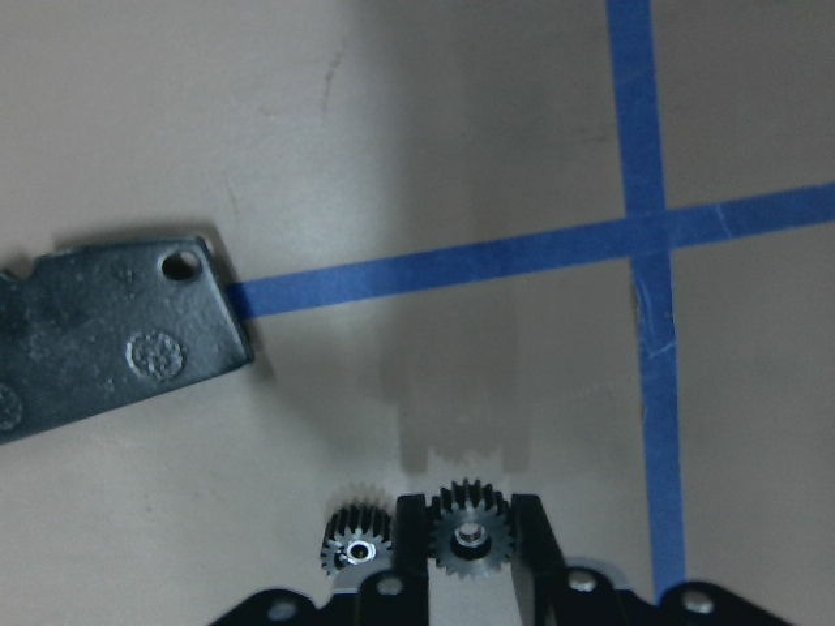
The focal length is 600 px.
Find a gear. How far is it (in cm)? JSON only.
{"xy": [471, 540], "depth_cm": 15.3}
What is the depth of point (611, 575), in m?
0.18
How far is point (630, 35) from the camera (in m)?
0.14
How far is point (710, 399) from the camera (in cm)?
16.5
